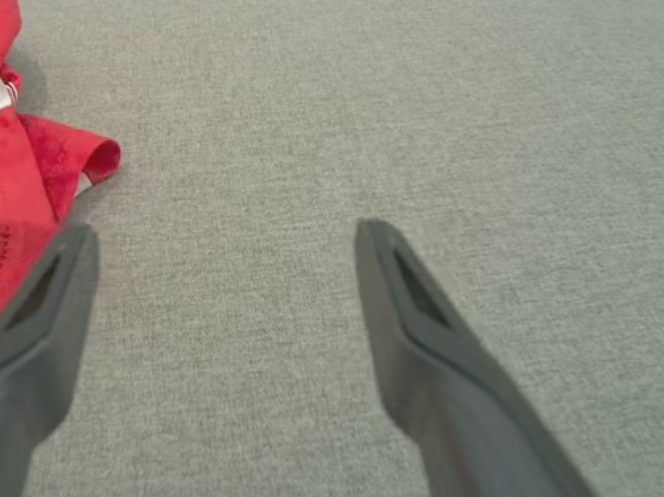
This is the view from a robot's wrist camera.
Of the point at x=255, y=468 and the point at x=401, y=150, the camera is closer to the point at x=255, y=468.
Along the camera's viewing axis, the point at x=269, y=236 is 21.5 centimetres out.
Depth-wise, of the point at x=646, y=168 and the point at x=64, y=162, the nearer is the point at x=64, y=162.
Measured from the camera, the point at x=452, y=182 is 24.0 centimetres away.
